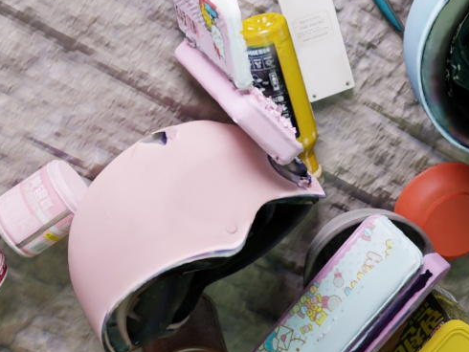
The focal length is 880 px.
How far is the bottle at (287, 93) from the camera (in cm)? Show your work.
Edges: (269, 12), (317, 177)
True size ≈ 16.9 cm
Size in pixels = √((317 - 269)² + (177 - 12)²) = 172 px
Distance = focal length · true size / size in pixels = 880 · 16.9 / 172 = 86.5 cm
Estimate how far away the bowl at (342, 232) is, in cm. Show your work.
Edges: (303, 276), (432, 244)
True size ≈ 14.3 cm
Size in pixels = √((432 - 303)² + (276 - 244)²) = 133 px
Distance = focal length · true size / size in pixels = 880 · 14.3 / 133 = 94.6 cm
